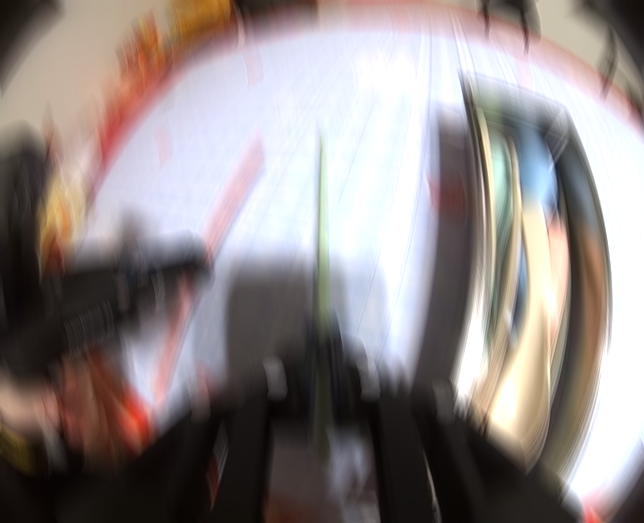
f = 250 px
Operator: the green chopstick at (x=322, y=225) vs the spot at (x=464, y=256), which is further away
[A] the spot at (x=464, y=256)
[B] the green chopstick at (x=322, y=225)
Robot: [B]
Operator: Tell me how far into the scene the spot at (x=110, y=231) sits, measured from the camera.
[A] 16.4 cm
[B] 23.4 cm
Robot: [B]
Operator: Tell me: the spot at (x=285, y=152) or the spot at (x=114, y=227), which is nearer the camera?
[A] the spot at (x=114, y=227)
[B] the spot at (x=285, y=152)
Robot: [B]
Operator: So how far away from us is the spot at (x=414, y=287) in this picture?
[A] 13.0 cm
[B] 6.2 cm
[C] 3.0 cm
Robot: [A]
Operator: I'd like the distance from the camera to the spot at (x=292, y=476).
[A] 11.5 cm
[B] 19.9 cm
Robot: [A]
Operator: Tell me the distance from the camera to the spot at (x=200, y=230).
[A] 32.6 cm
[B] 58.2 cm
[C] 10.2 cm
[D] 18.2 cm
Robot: [D]
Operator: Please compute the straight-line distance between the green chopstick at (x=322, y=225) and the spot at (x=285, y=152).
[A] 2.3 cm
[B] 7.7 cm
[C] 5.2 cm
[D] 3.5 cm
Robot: [B]
